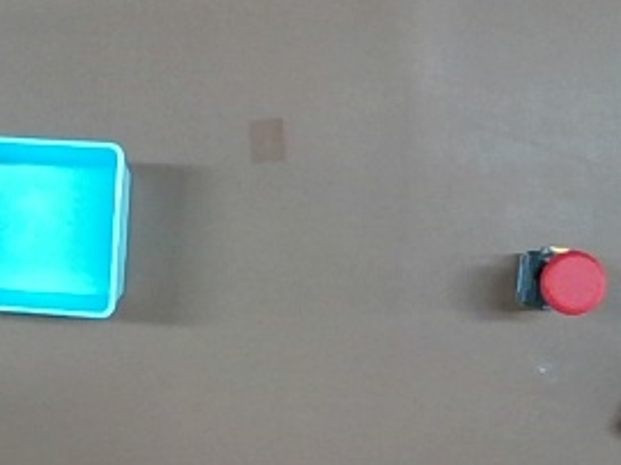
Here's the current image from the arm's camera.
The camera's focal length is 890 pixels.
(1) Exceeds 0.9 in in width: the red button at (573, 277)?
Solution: yep
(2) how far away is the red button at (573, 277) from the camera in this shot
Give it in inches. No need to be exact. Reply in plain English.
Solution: From the viewpoint of this photo, the red button at (573, 277) is 21 in away.
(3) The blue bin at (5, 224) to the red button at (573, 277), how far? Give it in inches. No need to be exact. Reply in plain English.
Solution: The red button at (573, 277) lies at a distance from the blue bin at (5, 224) of about 15 in.
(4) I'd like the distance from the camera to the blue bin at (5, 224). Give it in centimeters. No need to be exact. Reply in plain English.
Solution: The blue bin at (5, 224) is at a depth of 62 cm.
